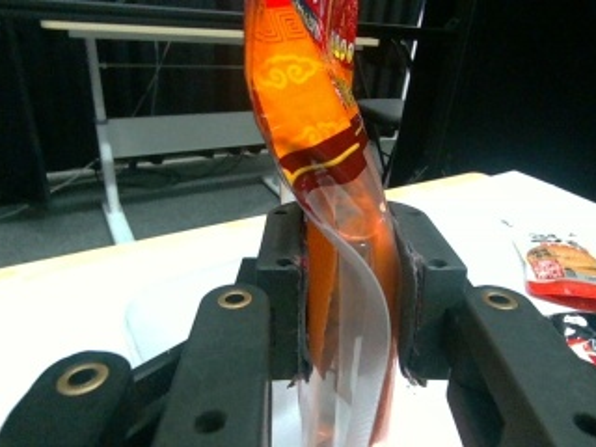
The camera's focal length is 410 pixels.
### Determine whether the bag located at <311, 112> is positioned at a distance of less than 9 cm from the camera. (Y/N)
Y

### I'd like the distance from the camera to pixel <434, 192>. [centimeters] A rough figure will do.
55

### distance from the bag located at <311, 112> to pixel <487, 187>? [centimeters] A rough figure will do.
58

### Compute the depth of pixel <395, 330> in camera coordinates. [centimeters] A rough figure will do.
9

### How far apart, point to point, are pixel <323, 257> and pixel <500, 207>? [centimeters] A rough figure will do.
51

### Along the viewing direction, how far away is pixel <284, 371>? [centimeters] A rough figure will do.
8

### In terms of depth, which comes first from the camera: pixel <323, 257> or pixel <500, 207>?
pixel <323, 257>

